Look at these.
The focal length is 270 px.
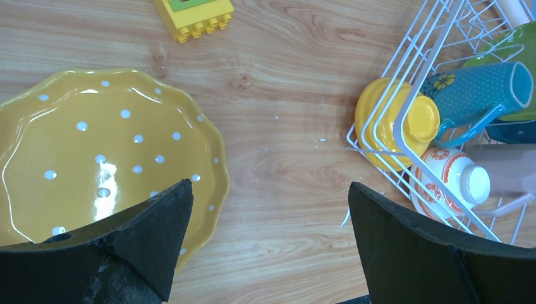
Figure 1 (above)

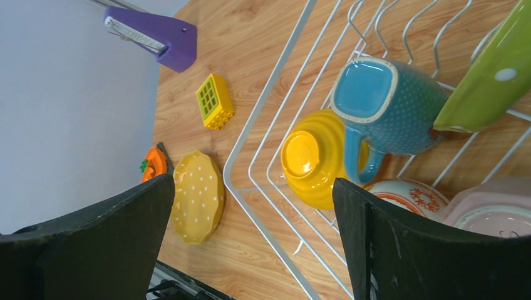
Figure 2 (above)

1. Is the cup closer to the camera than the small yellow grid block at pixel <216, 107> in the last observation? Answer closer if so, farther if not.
closer
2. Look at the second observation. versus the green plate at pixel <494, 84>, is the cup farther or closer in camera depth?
farther
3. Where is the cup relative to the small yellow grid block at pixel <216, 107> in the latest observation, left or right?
right
